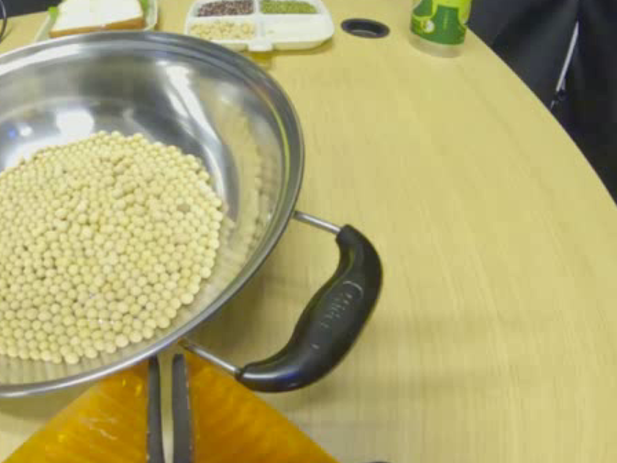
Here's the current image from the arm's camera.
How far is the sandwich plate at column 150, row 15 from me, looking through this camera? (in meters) From the viewpoint of this photo, the sandwich plate at column 150, row 15 is 0.42 m away.
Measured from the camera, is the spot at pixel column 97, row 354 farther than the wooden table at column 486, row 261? No.
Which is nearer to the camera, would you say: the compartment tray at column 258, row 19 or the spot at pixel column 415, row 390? Checking the compartment tray at column 258, row 19 against the spot at pixel column 415, row 390, the one with less depth is the spot at pixel column 415, row 390.
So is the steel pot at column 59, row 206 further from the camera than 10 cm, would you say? Yes.
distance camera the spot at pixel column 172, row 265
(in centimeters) The distance from the camera to the spot at pixel column 172, row 265 is 21 cm.
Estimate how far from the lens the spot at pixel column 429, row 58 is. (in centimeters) The spot at pixel column 429, row 58 is at a depth of 40 cm.
